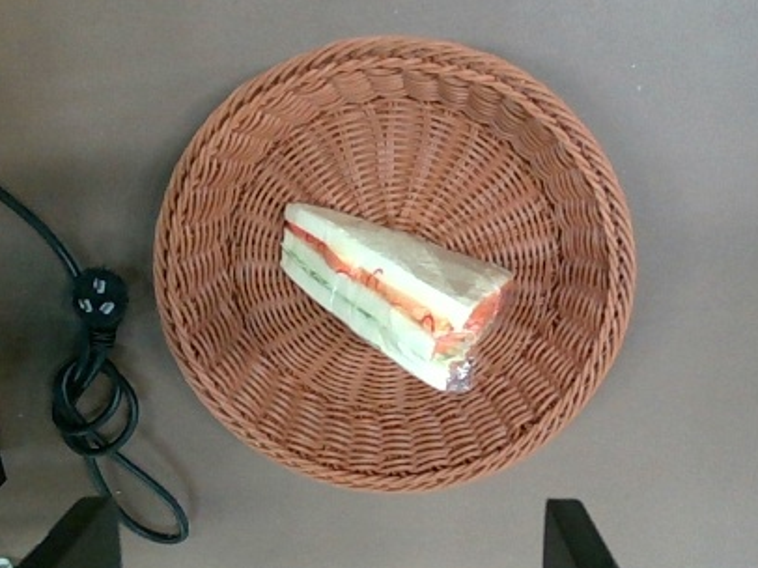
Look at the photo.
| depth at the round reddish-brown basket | 48.2 cm |
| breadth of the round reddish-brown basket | 29.0 cm |
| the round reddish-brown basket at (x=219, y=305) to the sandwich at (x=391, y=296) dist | 14.5 cm |
